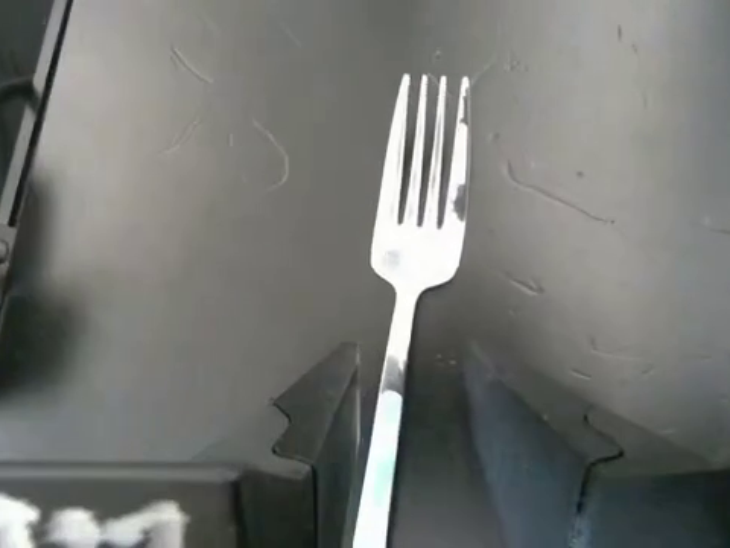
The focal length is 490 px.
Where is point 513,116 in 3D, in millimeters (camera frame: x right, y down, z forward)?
(43, -45, 140)

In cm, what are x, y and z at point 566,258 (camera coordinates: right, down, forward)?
(5.4, -0.4, 13.1)

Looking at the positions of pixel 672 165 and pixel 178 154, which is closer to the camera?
pixel 672 165

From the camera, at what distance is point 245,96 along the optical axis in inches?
6.48

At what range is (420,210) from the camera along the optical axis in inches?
5.63

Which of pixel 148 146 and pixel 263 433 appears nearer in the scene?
pixel 263 433

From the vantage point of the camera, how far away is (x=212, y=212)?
16.3 cm

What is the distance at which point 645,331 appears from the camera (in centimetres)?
12.4

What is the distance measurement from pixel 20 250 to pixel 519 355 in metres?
0.182

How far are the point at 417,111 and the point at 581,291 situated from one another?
7.0cm

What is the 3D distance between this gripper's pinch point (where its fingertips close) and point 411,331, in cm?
3.1

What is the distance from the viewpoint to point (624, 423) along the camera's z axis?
66mm

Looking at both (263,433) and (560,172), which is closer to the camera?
(263,433)

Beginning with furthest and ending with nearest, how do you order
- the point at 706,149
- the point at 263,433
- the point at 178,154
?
the point at 178,154 > the point at 706,149 > the point at 263,433

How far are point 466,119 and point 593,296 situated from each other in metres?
0.062

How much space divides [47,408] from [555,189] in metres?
0.183

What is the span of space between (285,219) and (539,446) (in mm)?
108

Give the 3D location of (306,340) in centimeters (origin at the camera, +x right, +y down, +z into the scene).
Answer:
(-1.8, 2.0, 14.8)

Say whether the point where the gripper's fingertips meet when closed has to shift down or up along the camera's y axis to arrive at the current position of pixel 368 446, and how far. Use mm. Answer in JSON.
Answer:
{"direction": "down", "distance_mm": 29}

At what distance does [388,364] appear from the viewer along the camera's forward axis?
138 millimetres

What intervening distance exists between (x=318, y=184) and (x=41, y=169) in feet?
0.374

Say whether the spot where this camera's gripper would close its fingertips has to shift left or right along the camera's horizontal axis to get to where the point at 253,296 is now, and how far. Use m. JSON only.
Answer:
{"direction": "left", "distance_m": 0.046}

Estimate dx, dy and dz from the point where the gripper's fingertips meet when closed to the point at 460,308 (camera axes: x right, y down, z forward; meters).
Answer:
(0.016, -0.009, 0.028)

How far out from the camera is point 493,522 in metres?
0.128

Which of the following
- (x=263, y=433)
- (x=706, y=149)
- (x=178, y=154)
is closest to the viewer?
(x=263, y=433)

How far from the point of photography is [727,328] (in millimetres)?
119

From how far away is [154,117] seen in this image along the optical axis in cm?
17.4
